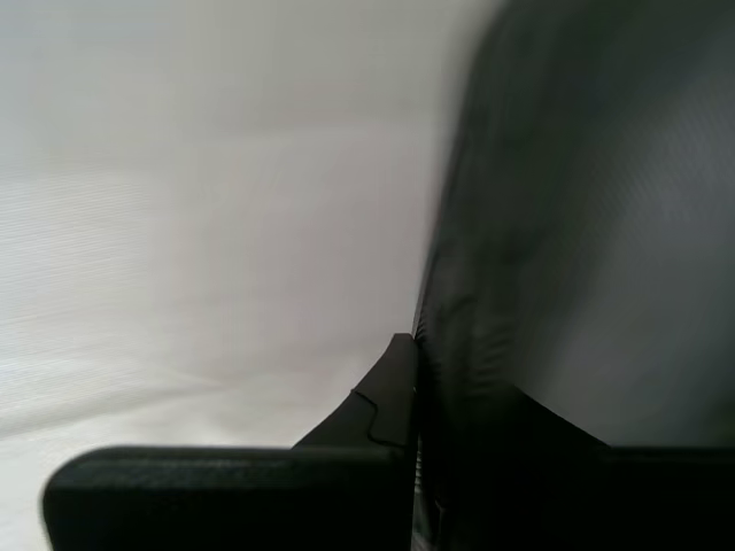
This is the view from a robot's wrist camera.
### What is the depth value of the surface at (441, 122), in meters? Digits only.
0.170

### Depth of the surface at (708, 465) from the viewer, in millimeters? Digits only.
34

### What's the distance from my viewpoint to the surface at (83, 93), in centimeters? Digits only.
14.3

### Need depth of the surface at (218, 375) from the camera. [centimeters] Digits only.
16.8

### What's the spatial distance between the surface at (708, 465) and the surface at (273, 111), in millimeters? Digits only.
156

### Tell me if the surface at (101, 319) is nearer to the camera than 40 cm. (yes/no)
Yes.

